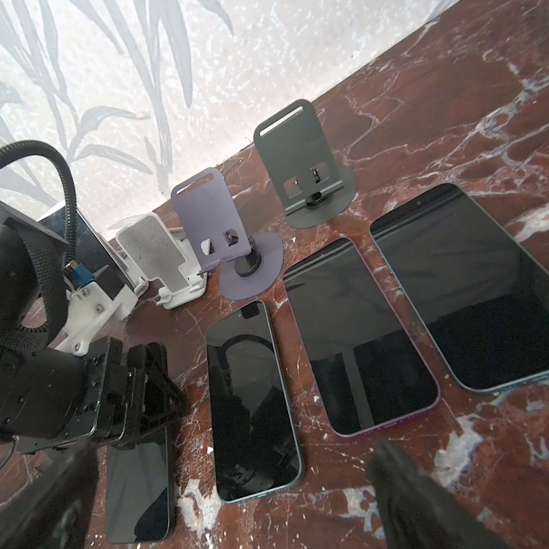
Question: Distance the end effector must still advance to come level with the grey stand at (305,157), in m? Answer in a sentence.
Answer: To be level with the grey stand at (305,157), the gripper must still advance 0.242 m.

Question: How far ahead, along the approach direction, is the purple stand at (219,228) from the gripper fingers, in m? Answer in a sentence.
Answer: For the fingertips to be even with the purple stand at (219,228), the arm must advance 0.223 m.

Question: Please state the horizontal and vertical adjustment that aligns the gripper's axis with the grey stand at (305,157). Answer in m. Answer in a sentence.
Answer: The lateral and vertical move bringing the gripper in line with the grey stand at (305,157) is 0.075 m to the right and 0.051 m up.

Question: From the tips of the fingers, how far forward along the approach axis is the white stand at (157,256), in m? Answer in a sentence.
Answer: Moving straight along its axis, the tool tip reaches the level of the white stand at (157,256) after 0.271 m.

Question: distance left right from fingers to the purple stand at (219,228), in m? Answer in a sentence.
Answer: To be in line with the purple stand at (219,228), the fingertips should slide 0.006 m to the left.

